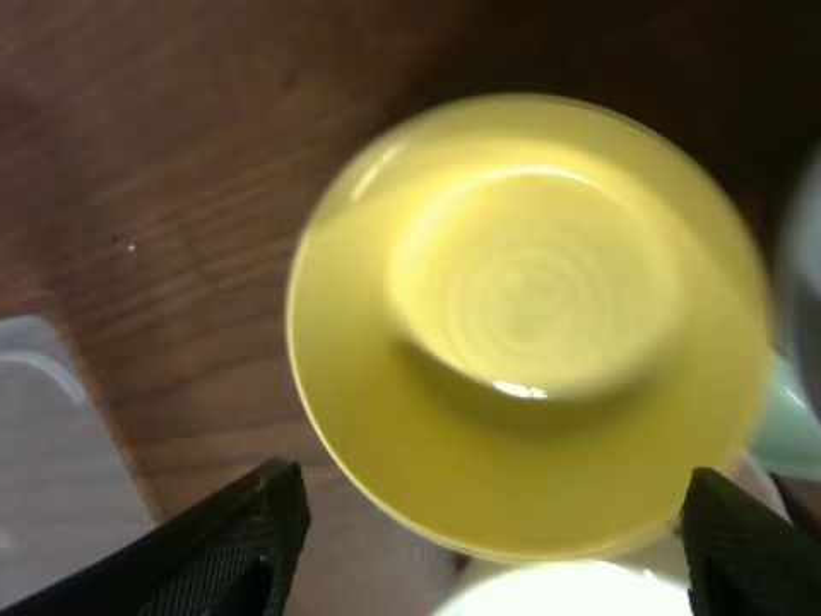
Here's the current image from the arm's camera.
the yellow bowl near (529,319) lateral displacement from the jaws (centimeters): 1.3 to the right
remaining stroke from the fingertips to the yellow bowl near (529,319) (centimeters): 8.8
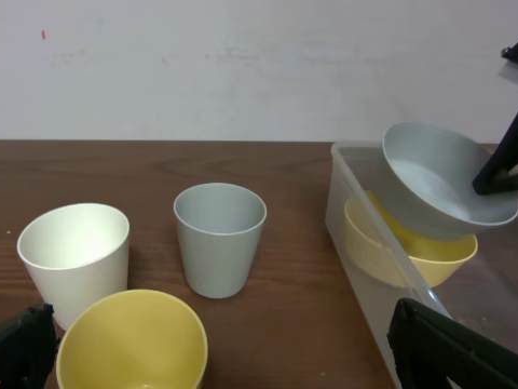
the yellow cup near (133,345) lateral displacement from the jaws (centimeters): 5.3 to the left
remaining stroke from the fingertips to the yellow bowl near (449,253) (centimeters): 19.2
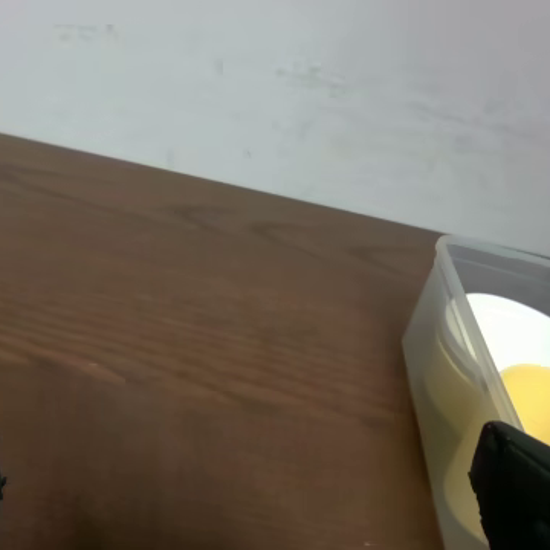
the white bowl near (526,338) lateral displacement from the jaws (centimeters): 22.8 to the right
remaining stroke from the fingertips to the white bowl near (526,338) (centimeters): 24.6
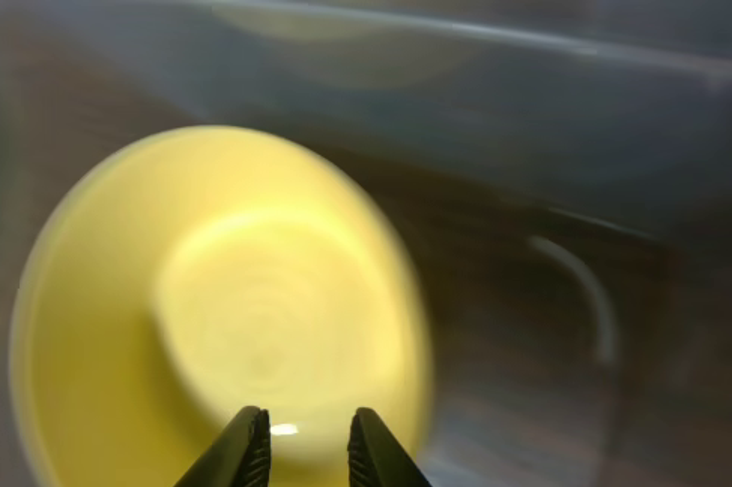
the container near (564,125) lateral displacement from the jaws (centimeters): 7.4 to the right
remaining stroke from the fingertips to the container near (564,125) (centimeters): 7.2
